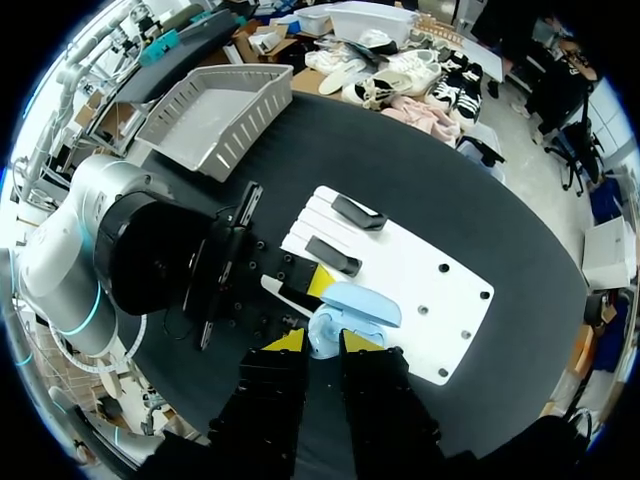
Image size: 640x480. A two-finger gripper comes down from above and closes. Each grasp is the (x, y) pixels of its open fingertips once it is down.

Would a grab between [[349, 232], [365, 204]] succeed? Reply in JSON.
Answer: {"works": true}

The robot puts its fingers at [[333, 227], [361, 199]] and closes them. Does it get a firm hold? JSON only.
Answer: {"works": true}

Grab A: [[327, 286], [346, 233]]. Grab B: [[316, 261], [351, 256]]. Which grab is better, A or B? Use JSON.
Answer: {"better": "A", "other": "too_narrow"}

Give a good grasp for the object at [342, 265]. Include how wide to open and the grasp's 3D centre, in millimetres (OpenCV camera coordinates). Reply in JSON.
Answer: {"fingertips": [[325, 273], [342, 243]], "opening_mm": 43, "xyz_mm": [12, 9, 256]}

